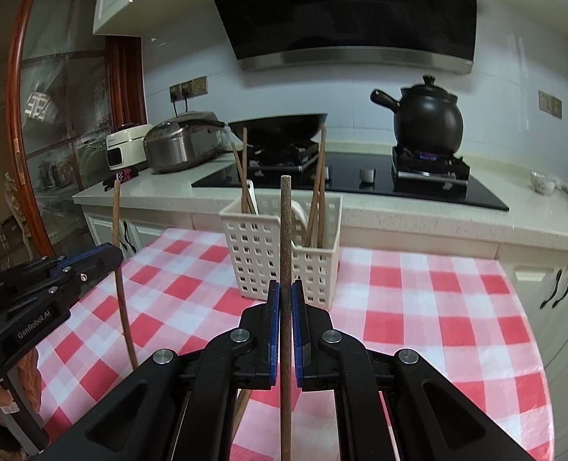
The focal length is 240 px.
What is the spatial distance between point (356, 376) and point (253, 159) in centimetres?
70.2

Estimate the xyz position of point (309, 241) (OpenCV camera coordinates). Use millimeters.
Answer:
(35, 15, 330)

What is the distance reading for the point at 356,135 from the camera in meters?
0.898

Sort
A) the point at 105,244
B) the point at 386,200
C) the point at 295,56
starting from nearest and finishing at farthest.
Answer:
1. the point at 105,244
2. the point at 386,200
3. the point at 295,56

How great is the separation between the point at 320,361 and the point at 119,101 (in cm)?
158.7

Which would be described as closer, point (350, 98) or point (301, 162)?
point (301, 162)

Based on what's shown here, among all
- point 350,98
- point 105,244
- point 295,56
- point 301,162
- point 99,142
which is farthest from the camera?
point 99,142

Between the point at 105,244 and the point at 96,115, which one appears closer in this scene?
the point at 105,244

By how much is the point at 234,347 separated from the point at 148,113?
1528mm

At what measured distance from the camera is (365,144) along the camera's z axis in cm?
88.6

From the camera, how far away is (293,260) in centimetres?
30.3

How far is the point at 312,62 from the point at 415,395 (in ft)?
3.430

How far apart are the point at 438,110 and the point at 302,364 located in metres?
0.641

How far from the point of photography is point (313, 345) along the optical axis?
0.256 feet

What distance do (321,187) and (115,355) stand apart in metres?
0.387

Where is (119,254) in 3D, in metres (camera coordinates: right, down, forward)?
(-0.127, 0.019, 0.157)

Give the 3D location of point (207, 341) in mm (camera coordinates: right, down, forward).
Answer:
(-104, 150, 296)

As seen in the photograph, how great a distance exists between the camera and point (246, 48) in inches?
28.90

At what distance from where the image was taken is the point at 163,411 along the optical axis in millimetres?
48

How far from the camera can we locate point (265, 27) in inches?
25.33

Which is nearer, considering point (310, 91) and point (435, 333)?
point (435, 333)

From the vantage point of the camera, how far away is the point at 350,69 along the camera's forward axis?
77.4 centimetres

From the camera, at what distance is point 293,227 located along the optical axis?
347mm
